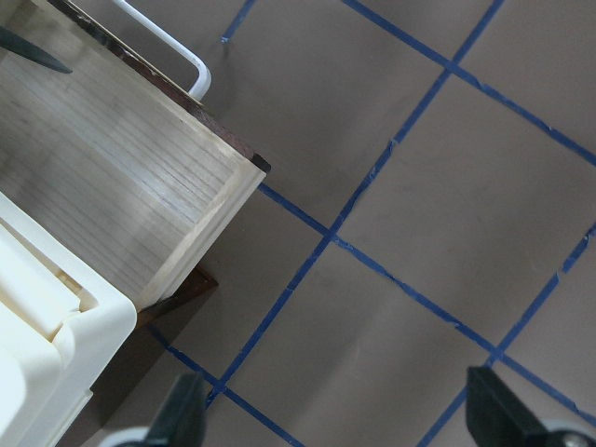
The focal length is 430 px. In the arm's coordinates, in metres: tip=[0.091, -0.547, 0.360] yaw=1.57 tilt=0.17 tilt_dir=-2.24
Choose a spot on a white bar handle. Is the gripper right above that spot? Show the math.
White bar handle: at (199, 88)
Going straight down, the gripper lands at: (352, 275)
Offset right in the image ≈ -0.128 m
Offset up in the image ≈ 0.183 m
Image right, in the arm's axes = (cos(yaw), sin(yaw)) = (cos(1.57), sin(1.57)) = (0.001, 1.000)
Image up, in the arm's axes = (-sin(yaw), cos(yaw)) = (-1.000, 0.001)
Move = offset right * image right + offset up * image up = -0.128 * (0.001, 1.000) + 0.183 * (-1.000, 0.001) = (-0.183, -0.128) m
Goal = tip + move = (0.091, -0.547) + (-0.183, -0.128) = (-0.092, -0.675) m
Length of the move = sqrt((-0.183)^2 + (-0.128)^2) = 0.223 m
Lined up (within 0.02 m)? 0.223 >= 0.02, so no
